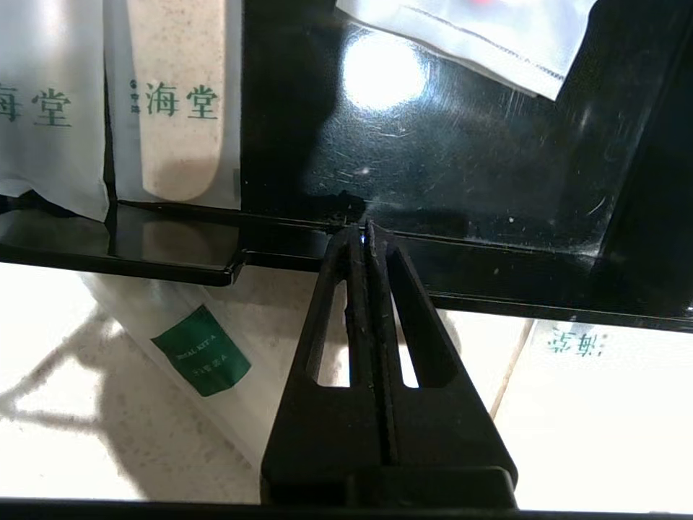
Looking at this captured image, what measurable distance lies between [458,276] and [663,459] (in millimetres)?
152

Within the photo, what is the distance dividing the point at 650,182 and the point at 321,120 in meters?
0.106

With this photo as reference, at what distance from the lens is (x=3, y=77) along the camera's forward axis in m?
0.124

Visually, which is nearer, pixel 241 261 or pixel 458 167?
pixel 241 261

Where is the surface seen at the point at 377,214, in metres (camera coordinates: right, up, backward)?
(0.010, 0.016, -0.161)

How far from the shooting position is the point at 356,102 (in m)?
0.148

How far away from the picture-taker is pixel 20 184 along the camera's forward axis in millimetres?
133

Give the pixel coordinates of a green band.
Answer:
[202,351]

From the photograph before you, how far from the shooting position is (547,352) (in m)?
0.185

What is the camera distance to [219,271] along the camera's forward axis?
0.382 feet

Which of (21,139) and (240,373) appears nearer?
(21,139)

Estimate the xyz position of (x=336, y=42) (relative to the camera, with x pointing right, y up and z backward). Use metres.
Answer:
(-0.003, 0.065, -0.141)

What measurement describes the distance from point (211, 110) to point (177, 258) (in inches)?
2.02

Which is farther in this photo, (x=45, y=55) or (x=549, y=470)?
(x=549, y=470)

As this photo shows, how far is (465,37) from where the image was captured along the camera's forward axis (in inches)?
5.36

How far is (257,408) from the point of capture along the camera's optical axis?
0.573ft

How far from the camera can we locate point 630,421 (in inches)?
7.89

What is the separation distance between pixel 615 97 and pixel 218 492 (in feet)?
0.687
